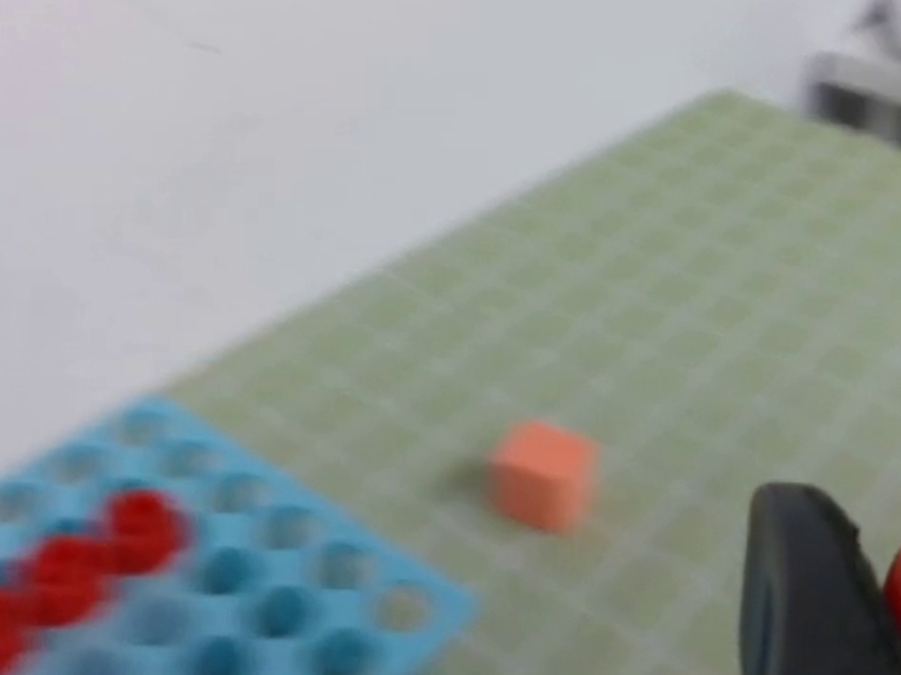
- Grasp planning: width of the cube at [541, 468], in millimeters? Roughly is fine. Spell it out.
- fifty-one millimetres
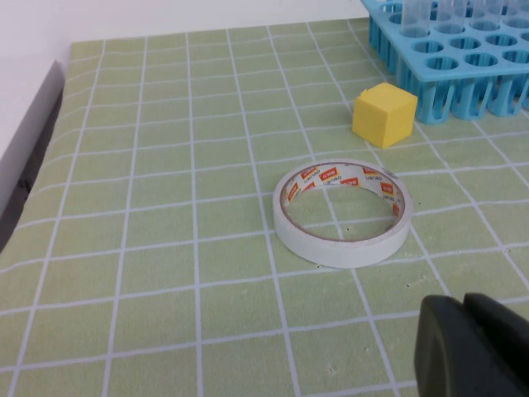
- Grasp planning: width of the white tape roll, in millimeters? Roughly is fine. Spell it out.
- ninety-five millimetres
